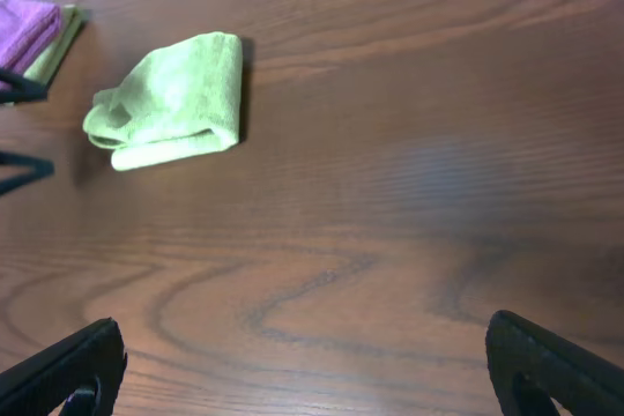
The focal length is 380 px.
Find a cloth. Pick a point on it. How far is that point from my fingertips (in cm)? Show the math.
Where the fingertips would meet: pixel (295, 344), depth ≈ 9.5 cm
Cloth: pixel (164, 119), depth ≈ 34.6 cm
Ahead = object depth − fingertip depth = 34.6 − 9.5 = 25.1 cm
Right of the fingertips ≈ -12.1 cm
Down from the fingertips ≈ -11.5 cm
Straight-line distance = √(ahead² + right² + down²) = √(25.1² + (-12.1)² + (-11.5)²) = 30.1 cm
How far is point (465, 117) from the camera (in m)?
0.279
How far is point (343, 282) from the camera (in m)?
0.269
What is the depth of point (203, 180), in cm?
35.5
